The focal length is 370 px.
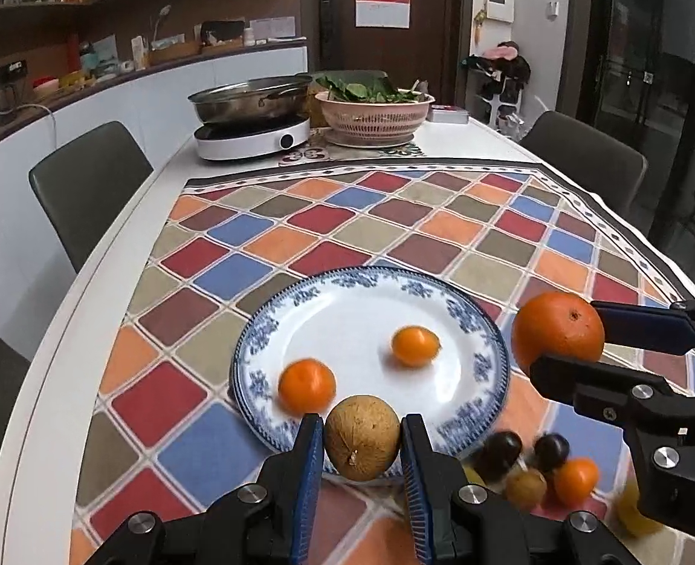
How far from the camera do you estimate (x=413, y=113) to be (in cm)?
66.8

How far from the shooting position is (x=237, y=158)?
0.724m

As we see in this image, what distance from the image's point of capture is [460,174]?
628mm

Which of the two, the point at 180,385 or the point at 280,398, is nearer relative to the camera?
the point at 280,398

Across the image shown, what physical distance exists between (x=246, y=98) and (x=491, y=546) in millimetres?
725

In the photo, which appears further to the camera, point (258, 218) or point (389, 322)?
point (258, 218)

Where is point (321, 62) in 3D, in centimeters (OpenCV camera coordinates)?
(-16.5, -135.5, 198.6)

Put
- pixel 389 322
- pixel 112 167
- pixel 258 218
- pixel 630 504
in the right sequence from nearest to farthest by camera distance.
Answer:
1. pixel 630 504
2. pixel 389 322
3. pixel 258 218
4. pixel 112 167

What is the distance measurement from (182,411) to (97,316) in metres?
0.191

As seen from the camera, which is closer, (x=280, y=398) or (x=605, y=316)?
(x=605, y=316)

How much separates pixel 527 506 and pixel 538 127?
2.995 feet

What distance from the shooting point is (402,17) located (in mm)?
1866

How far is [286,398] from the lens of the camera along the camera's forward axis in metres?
0.237

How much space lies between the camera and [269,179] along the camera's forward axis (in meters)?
0.618

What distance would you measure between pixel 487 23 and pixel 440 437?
2424 mm

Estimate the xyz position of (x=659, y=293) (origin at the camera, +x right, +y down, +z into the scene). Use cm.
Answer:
(41.2, -0.1, 36.6)

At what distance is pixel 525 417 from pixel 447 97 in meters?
2.370

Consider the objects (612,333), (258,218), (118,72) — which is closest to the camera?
(612,333)

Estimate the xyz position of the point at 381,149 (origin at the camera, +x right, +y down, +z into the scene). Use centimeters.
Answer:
(6.8, -27.8, 73.5)

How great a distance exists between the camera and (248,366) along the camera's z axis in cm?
27.6

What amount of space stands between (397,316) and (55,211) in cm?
69.5

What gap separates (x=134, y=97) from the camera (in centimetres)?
143.8

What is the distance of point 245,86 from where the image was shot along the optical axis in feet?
2.498
